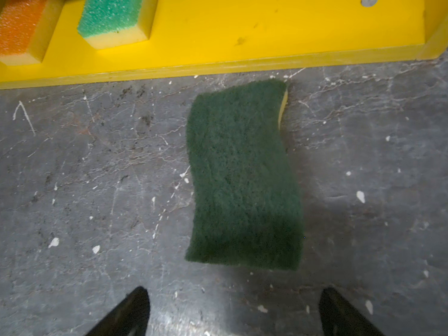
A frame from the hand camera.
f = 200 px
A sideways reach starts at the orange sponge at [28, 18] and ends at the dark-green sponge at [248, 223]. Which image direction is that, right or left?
Right.

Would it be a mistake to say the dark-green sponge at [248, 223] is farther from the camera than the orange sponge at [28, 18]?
Yes.

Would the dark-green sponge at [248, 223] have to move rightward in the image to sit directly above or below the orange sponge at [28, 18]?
No.

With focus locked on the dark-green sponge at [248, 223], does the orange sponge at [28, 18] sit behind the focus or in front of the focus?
Behind the focus.

